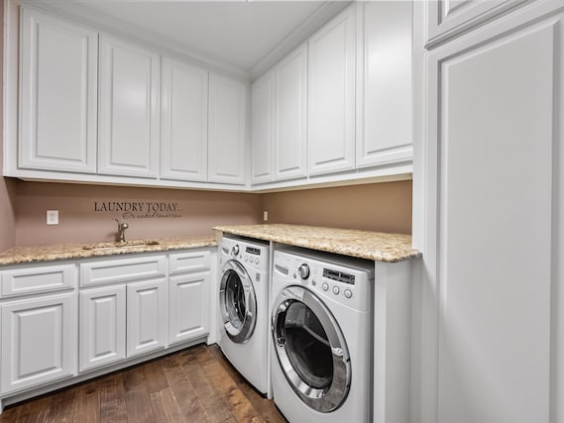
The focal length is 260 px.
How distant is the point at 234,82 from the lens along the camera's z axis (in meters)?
2.59

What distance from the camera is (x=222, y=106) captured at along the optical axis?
253 cm

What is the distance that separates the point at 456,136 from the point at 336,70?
1098mm

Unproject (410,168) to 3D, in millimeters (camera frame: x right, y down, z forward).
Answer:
(685, -225, 1340)

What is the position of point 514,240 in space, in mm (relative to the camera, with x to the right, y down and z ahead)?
(718, 89, 764)

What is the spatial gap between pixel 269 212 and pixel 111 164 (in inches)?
61.7

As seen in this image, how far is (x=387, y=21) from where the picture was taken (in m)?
1.40

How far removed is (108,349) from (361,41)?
2581mm

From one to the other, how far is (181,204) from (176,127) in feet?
2.46

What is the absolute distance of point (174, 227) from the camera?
8.52 ft

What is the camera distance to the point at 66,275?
5.56 feet

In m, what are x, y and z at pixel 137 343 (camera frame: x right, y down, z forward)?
(-1.03, 0.95, 1.91)

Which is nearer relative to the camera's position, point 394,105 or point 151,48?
point 394,105

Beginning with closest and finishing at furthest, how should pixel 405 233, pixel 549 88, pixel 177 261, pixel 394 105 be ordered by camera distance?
pixel 549 88, pixel 394 105, pixel 405 233, pixel 177 261

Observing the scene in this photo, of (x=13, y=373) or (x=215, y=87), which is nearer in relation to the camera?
(x=13, y=373)

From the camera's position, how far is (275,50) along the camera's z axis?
220 cm

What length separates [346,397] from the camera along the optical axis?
1.04 metres

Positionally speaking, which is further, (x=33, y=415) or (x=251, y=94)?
(x=251, y=94)

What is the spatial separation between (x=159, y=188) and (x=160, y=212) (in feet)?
0.74

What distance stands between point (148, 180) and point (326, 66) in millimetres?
1661

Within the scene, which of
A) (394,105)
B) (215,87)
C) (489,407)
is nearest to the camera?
(489,407)

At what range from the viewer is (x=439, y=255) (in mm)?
952

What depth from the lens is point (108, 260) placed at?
5.98 ft
